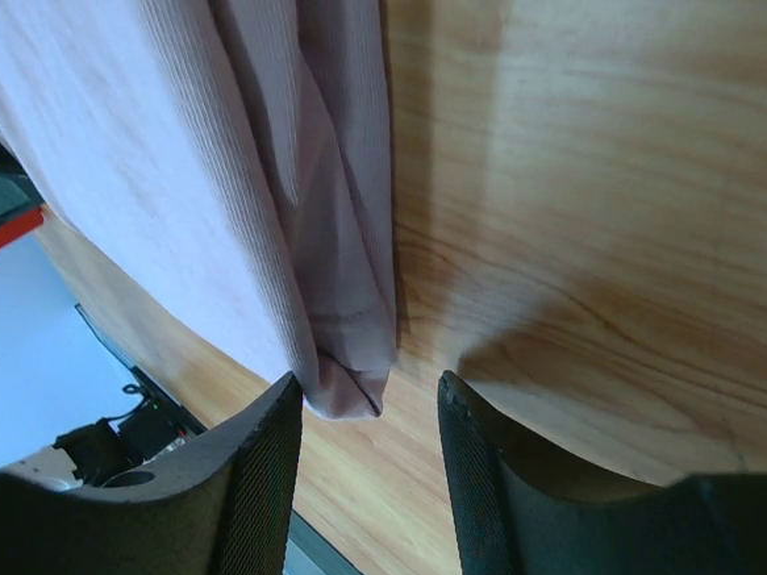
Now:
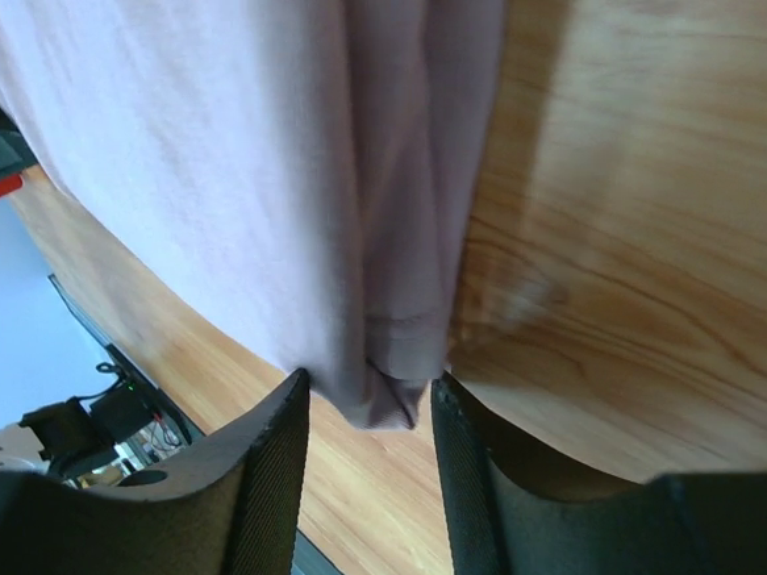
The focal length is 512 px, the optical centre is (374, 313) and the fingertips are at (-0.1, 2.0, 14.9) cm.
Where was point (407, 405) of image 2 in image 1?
[370, 394]
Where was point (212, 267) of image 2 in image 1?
[185, 283]
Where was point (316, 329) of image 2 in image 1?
[268, 328]
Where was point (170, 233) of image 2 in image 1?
[150, 257]
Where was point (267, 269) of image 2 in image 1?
[223, 280]
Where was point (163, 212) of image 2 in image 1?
[141, 239]
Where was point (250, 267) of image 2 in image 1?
[211, 280]
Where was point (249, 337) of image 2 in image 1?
[231, 345]
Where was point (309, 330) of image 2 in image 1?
[264, 329]
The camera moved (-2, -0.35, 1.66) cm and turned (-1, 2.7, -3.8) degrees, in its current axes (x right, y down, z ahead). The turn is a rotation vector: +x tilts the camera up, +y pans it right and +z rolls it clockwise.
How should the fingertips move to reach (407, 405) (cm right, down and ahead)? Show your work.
In image 1: (370, 394)
Lens distortion: small
With the camera's turn undone = (370, 394) rotated by (1, -2.7, 3.8) degrees = (341, 384)
Parallax in x = 341 - 407 = -66 px
Pixels from centre = 341 - 374 = -33 px
Depth = (focal length · move right - pixels from centre · move ahead) / parallax = (512 · (-2) - (-33) · 1.66) / (-66) = (-1024 - (-54.78)) / (-66) = -969.22 / (-66) = 14.7 cm
Right of the camera = (x - centre x) · depth / focal length = (407 - 374) · 14.7 / 512 = 0.9 cm
Down from the camera = (y - centre y) · depth / focal length = (405 - 313) · 14.7 / 512 = 2.6 cm
From the fingertips = (right, down, depth) - fingertips = (0.9, 2.6, 14.7) - (-0.1, 2.0, 14.9) = (1.0, 0.6, -0.2) cm
Between the fingers? yes
